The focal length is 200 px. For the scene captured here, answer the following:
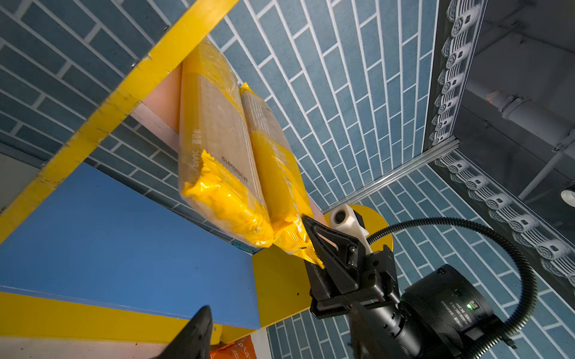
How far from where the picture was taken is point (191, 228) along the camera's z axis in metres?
0.48

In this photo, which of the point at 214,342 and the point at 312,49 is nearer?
the point at 312,49

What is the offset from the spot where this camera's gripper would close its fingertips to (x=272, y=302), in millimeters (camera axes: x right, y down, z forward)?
(-20, 219, 451)

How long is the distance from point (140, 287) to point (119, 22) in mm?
383

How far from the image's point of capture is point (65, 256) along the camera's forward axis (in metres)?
0.26

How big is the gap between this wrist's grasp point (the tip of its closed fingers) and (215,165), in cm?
7.7

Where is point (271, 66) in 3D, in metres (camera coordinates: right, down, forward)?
(-0.018, -0.245, 0.409)

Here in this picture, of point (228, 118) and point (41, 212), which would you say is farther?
point (41, 212)

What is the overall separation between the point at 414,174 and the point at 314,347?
721 millimetres

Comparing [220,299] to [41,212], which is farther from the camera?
[220,299]

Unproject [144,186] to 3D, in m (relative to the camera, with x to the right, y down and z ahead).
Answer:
(-0.366, -0.023, 0.547)

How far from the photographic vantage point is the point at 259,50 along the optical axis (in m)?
0.38

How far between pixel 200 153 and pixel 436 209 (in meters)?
0.85

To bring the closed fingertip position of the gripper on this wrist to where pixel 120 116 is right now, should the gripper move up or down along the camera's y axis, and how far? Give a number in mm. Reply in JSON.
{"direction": "up", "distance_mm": 97}

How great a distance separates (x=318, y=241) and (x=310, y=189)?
0.59 meters

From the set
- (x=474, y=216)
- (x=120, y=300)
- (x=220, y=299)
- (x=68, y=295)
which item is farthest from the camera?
(x=474, y=216)

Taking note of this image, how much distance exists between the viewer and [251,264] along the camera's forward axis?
2.081 ft

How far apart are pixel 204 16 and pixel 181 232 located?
42.4 centimetres

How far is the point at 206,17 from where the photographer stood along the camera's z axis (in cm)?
10.5

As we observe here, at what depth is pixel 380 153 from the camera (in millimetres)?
716

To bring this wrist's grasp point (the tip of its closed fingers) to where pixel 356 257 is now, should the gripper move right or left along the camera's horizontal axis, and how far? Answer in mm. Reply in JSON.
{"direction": "right", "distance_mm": 78}

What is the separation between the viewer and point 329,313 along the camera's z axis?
202 mm

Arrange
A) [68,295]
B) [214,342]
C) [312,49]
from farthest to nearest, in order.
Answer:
[214,342], [312,49], [68,295]

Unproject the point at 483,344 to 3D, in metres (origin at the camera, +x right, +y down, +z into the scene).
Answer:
(0.194, 0.131, 0.190)

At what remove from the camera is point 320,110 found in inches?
20.47

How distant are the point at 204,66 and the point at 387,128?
0.62 metres

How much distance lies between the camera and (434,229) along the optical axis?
2.273 feet
